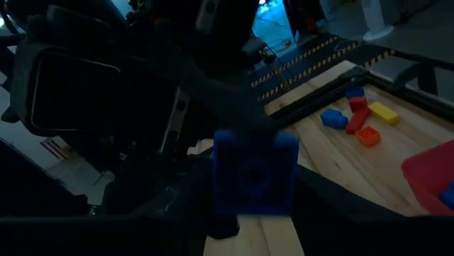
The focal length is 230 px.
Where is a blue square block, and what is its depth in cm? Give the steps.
Location: (256, 157)
Edges: (213, 172), (294, 175)
Apparent span = sqrt((294 - 213)**2 + (175 - 172)**2) = 81 px
True span ~ 3.0 cm
Depth = focal length * true span / apparent span = 230 * 3.0 / 81 = 8.5 cm
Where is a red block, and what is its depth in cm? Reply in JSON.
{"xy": [355, 124], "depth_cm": 49.9}
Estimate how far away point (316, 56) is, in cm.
295.3
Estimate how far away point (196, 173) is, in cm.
8.7
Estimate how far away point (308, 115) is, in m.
0.64
